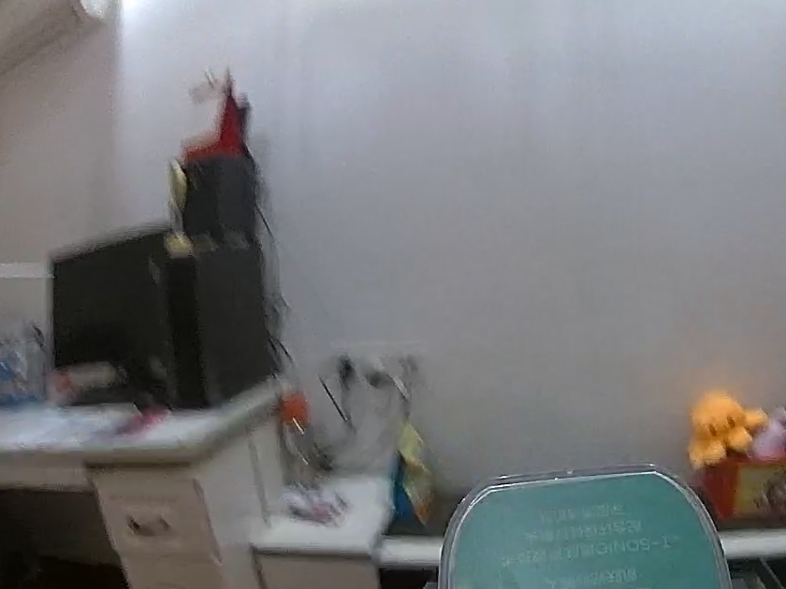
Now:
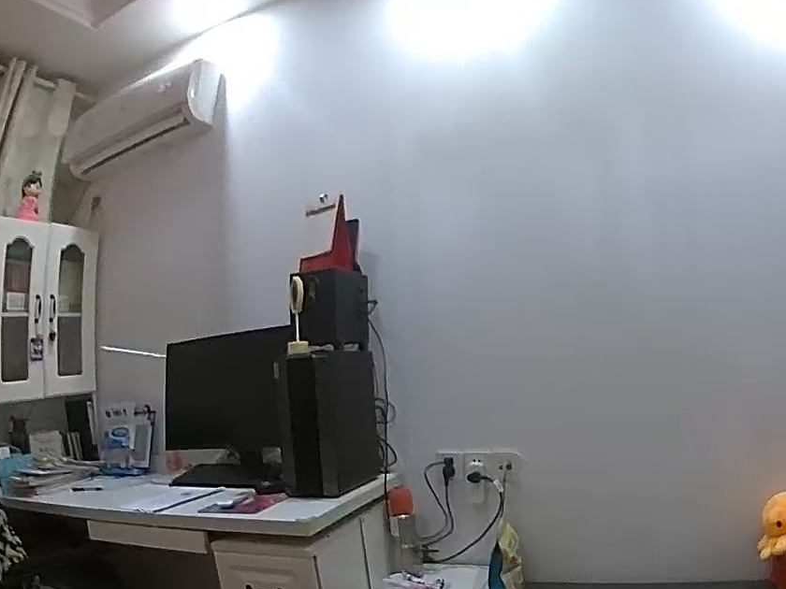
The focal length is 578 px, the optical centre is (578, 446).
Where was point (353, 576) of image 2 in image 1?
[244, 498]
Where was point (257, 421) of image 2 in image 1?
[141, 332]
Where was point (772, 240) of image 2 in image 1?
[712, 124]
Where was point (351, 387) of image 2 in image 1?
[237, 287]
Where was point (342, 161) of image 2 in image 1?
[240, 45]
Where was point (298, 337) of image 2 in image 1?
[180, 234]
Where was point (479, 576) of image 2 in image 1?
[383, 490]
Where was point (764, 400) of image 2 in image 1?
[697, 295]
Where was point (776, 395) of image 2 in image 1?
[710, 291]
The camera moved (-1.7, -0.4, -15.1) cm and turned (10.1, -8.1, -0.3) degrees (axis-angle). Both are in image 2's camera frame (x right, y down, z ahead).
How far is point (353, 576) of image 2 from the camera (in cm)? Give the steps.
Match in image 1: (244, 498)
Lens distortion: too large to triangulate
Depth ≈ 129.1 cm
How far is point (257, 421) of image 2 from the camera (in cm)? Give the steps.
Match in image 1: (141, 332)
Lens distortion: too large to triangulate
Depth ≈ 146.6 cm
